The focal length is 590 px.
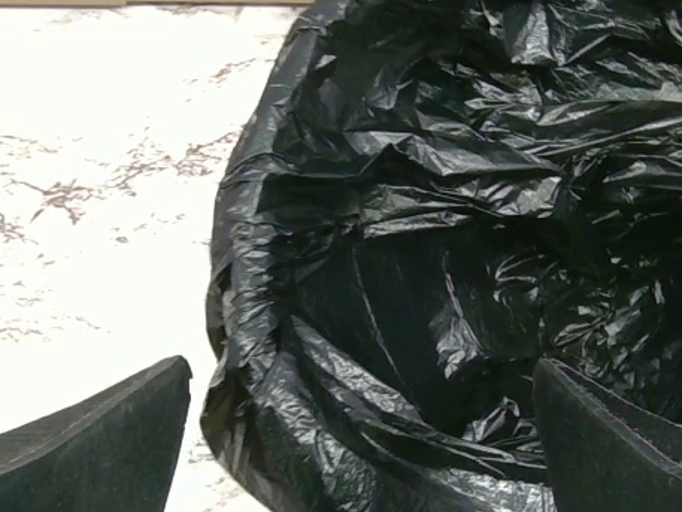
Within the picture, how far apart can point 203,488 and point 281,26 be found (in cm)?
35.3

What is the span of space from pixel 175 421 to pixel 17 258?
30.2 cm

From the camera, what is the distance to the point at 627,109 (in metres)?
0.211

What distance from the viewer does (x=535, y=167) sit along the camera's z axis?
0.698ft

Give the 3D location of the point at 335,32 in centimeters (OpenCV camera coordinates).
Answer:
(-0.1, -6.4, 17.2)

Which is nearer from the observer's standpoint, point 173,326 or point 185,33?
point 173,326

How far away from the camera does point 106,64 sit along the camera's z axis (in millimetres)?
439

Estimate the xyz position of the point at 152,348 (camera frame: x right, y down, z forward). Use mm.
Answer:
(-124, 62, 394)

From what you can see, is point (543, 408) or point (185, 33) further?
point (185, 33)

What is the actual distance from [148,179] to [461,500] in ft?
1.131

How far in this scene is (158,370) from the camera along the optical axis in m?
0.136

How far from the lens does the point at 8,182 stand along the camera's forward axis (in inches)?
15.78

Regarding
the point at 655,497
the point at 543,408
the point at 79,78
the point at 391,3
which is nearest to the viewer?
the point at 655,497

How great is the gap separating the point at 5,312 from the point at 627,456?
0.387m

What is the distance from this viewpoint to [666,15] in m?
0.210

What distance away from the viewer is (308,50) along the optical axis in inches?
6.61

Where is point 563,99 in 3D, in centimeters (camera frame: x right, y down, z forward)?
(8.2, -5.8, 21.4)

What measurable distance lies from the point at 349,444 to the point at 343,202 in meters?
0.084

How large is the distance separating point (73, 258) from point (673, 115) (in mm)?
356

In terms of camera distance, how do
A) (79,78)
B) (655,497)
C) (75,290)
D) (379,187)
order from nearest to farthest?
(655,497) < (379,187) < (75,290) < (79,78)

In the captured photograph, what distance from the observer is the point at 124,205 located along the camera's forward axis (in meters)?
0.415

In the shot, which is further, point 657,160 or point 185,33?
point 185,33

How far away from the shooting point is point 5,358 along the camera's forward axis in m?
0.371
